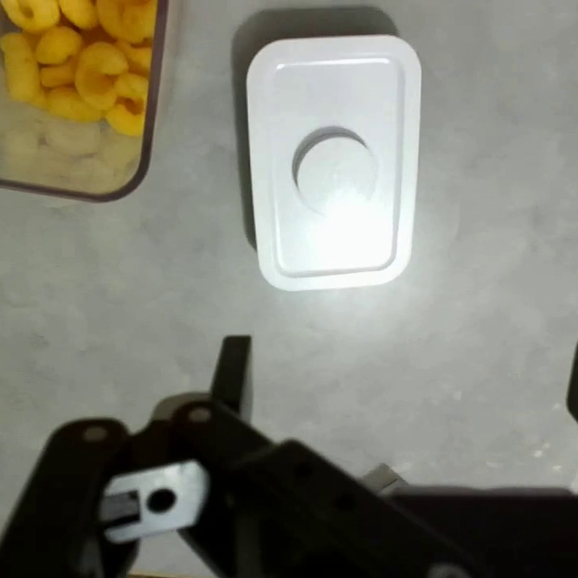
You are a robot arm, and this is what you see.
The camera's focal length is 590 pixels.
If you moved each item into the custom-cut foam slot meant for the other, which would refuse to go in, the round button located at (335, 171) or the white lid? the white lid
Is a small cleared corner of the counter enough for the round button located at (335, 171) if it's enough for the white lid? yes
